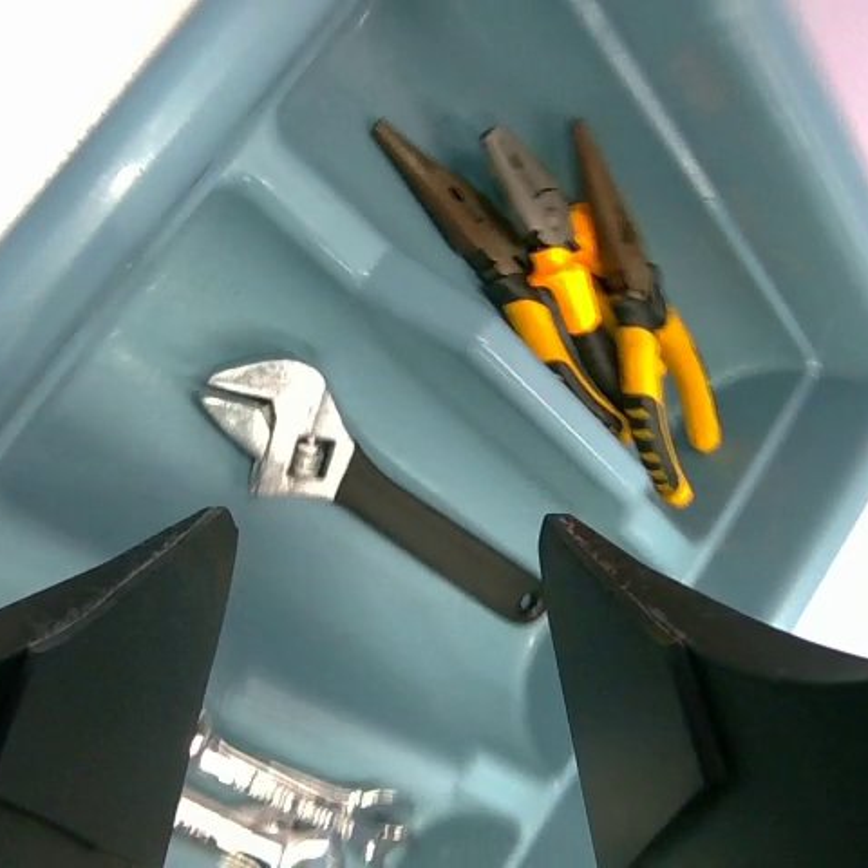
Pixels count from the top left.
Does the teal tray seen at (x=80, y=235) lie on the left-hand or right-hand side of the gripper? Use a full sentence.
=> To center on the teal tray seen at (x=80, y=235), the arm must translate left.
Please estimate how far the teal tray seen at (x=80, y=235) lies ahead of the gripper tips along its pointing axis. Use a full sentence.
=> Looking down the gripper's axis, the fingertips are behind the teal tray seen at (x=80, y=235) by 0.034 metres.
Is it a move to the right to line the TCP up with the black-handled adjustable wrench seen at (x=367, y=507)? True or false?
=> false
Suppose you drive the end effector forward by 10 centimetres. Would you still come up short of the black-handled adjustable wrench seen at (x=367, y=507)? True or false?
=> false
